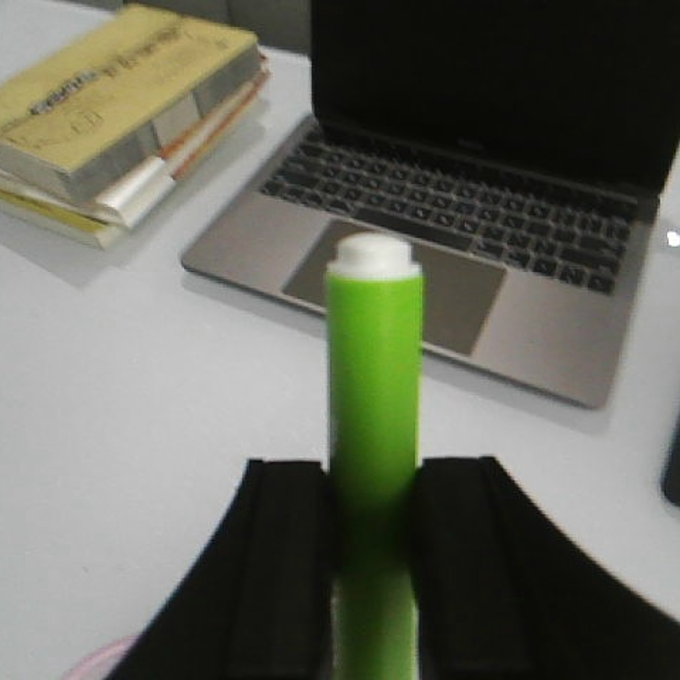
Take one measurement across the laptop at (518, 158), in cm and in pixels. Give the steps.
Real span ≈ 30.0 cm
Opposite edges: (312, 89), (658, 205)
Apparent span = √((658 - 312)² + (205 - 89)²) = 365 px
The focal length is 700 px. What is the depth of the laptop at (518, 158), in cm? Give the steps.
Depth = focal length · real span / apparent span = 700 · 30.0 / 365 = 57.5 cm
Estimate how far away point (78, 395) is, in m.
0.43
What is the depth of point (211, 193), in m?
0.57
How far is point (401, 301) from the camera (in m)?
0.10
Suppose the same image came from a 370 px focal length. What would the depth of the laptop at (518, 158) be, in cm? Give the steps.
Depth = focal length · real span / apparent span = 370 · 30.0 / 365 = 30.4 cm
